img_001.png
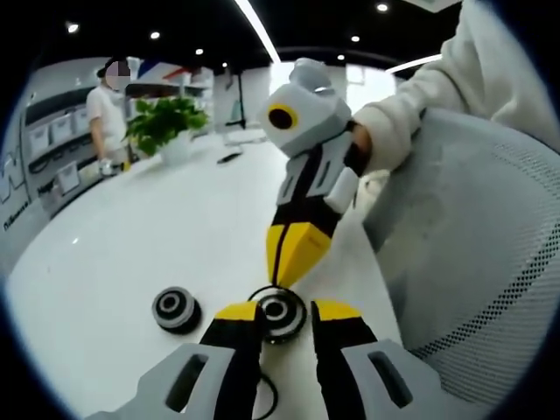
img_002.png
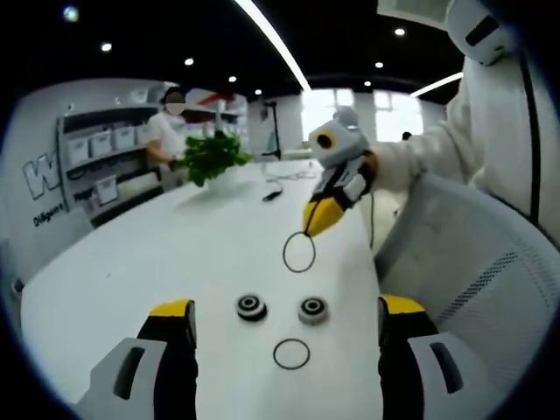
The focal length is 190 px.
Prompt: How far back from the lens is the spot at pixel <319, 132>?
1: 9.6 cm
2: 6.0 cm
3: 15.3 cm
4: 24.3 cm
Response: 4

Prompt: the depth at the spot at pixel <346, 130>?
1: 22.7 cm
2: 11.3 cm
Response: 1

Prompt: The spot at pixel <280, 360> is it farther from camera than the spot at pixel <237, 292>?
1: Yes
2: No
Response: 2

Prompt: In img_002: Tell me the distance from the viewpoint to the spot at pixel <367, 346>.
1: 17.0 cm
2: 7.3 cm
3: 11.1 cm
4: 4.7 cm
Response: 1

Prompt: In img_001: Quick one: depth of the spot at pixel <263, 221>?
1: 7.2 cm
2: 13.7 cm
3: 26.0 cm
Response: 3

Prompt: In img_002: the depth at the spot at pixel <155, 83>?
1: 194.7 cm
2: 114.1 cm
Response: 1

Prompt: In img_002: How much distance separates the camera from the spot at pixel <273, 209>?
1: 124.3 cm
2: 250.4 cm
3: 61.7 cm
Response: 3

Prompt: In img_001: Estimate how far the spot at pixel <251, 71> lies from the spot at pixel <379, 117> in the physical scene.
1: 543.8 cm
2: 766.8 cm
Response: 1

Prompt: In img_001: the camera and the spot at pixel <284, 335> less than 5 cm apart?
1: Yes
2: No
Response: 2

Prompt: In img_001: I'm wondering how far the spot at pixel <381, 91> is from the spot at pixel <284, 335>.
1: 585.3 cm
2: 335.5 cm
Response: 1

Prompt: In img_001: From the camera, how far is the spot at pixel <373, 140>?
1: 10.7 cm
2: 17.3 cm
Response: 2

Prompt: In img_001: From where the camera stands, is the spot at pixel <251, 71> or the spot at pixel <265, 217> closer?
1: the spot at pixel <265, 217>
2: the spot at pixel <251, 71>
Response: 1

